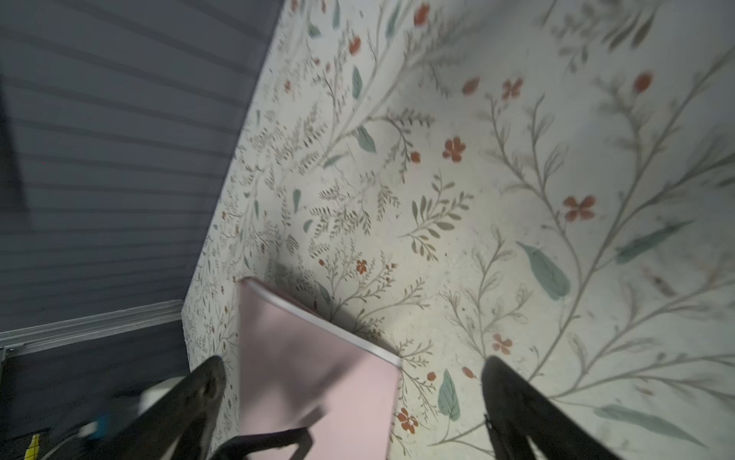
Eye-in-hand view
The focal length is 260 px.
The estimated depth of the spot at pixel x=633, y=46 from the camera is 12 cm.
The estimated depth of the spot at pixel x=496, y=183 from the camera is 16 cm.
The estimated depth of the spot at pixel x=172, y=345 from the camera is 81 cm.
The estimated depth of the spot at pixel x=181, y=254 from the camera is 68 cm.
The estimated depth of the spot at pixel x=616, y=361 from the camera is 12 cm.
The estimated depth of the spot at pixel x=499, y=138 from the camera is 16 cm.
